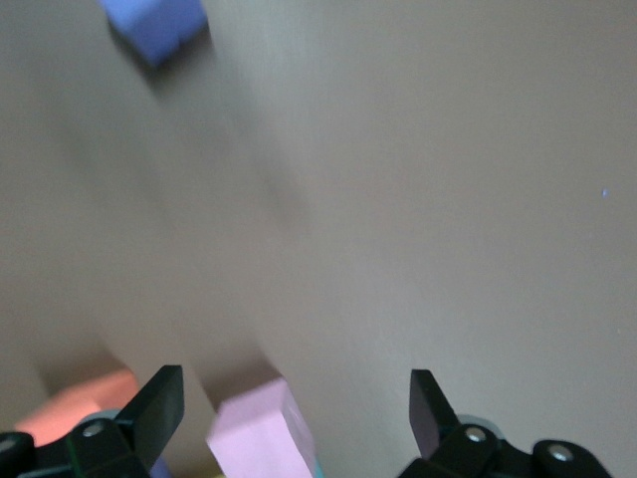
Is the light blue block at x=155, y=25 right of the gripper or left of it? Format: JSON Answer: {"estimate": "left"}
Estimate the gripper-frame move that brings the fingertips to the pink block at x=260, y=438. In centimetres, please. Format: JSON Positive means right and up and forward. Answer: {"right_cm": -3.4, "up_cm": -8.9, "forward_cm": 10.6}
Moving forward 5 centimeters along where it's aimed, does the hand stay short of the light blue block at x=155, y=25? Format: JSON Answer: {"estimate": true}
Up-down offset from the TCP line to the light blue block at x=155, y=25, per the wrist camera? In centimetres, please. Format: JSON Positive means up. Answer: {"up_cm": 20.9}
